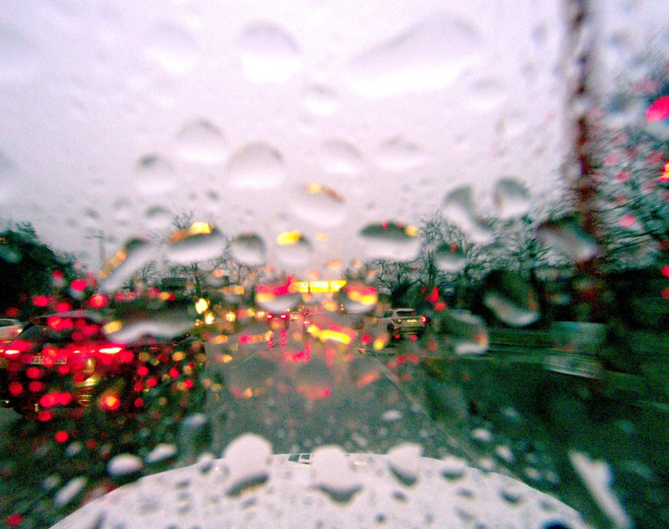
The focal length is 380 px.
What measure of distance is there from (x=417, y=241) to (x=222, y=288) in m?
30.9

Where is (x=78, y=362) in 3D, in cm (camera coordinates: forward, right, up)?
(384, -278, -105)

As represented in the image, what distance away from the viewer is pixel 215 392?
6.82 meters

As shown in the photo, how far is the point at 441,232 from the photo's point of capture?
4045cm

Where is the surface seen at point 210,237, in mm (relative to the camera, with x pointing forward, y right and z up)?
(33991, -11320, 2360)

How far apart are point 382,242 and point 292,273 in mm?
17997

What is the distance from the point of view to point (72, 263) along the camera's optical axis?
51201 mm

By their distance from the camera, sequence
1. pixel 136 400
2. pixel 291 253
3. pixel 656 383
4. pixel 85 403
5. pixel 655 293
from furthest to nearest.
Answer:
pixel 291 253 > pixel 655 293 > pixel 656 383 > pixel 136 400 > pixel 85 403

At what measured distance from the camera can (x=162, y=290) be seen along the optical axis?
190ft

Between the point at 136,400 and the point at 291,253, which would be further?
the point at 291,253

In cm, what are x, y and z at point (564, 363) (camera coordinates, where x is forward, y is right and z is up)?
(608, 366, -157)

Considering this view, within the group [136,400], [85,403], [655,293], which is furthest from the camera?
[655,293]

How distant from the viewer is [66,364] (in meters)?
4.10

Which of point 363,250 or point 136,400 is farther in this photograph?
point 363,250

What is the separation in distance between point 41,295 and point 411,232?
34598mm

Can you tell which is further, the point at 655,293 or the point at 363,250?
the point at 363,250

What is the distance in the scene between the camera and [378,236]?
73.0 metres

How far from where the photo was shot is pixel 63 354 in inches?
163

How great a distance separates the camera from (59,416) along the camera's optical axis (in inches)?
153

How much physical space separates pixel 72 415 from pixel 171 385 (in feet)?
8.95

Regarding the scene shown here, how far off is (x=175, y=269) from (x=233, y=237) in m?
6.02

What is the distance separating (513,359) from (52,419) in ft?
34.3

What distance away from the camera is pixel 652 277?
22.9 meters
